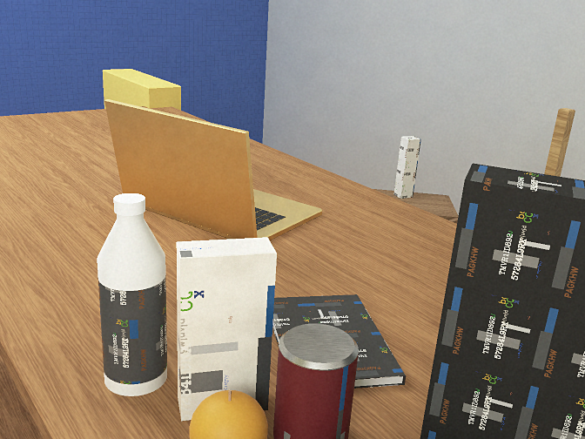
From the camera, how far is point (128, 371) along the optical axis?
24.84 inches

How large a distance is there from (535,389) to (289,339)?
0.726 feet

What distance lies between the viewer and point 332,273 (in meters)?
0.947

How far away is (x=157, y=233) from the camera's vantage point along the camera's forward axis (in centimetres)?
105.1

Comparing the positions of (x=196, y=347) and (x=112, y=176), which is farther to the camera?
(x=112, y=176)

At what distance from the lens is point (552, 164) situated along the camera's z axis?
6.392ft

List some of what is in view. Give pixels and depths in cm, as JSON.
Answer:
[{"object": "laptop", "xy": [197, 174], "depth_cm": 101.9}, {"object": "box", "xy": [224, 319], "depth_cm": 58.0}, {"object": "bottle", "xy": [132, 302], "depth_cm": 60.2}, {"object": "can", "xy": [314, 382], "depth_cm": 53.3}]

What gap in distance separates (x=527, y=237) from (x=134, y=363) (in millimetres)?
403

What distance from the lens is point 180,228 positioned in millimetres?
1076

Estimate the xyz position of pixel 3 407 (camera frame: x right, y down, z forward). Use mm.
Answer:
(-900, 583, 1886)

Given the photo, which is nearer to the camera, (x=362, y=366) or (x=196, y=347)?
(x=196, y=347)

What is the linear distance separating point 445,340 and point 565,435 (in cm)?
13.2

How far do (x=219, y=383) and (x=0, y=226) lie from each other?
0.622 m

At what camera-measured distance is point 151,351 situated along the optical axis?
0.633 meters

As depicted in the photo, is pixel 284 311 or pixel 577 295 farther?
pixel 284 311

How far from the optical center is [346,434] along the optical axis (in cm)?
57.6

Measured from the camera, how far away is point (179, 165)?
1.035 meters

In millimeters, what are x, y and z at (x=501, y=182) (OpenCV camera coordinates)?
(170, -30, 493)
